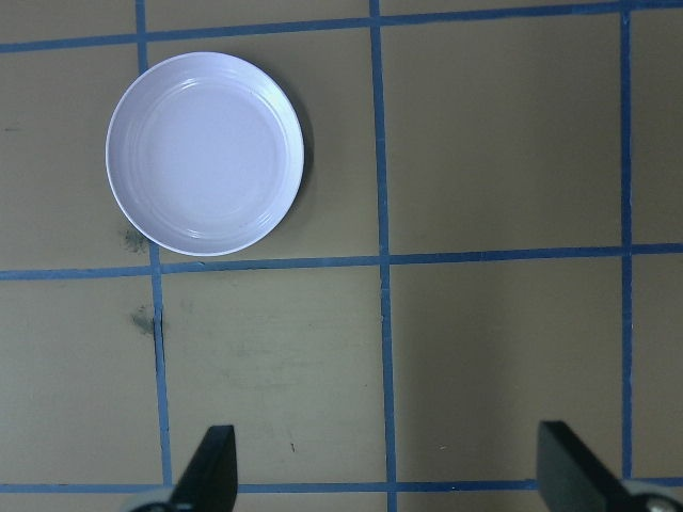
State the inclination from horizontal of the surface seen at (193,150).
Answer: 2 deg
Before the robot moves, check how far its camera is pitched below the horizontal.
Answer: 85 deg
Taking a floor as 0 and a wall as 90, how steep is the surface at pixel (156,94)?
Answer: 38 deg
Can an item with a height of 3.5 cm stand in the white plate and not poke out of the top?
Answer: No
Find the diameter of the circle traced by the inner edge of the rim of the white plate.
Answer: 18.6 cm
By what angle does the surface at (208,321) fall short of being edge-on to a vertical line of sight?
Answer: 90 deg
